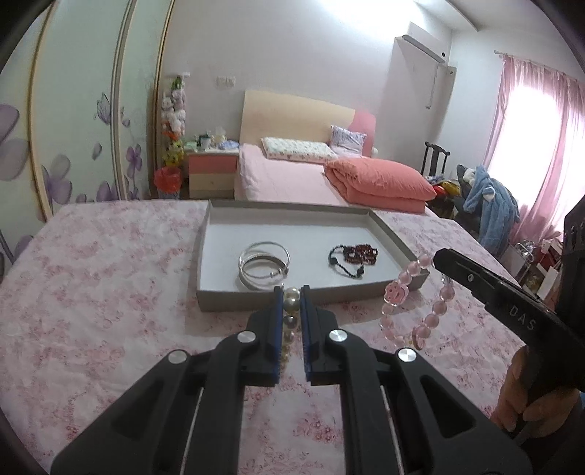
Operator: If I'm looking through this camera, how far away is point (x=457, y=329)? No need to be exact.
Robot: 25 cm
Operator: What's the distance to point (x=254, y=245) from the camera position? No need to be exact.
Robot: 34 cm
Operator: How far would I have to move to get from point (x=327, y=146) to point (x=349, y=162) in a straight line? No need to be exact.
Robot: 84 cm
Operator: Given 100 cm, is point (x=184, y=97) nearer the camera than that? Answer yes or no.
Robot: no
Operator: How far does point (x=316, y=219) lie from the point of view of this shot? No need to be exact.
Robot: 44 cm
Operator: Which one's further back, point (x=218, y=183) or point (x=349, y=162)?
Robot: point (x=218, y=183)
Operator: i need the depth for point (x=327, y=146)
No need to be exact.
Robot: 212 cm
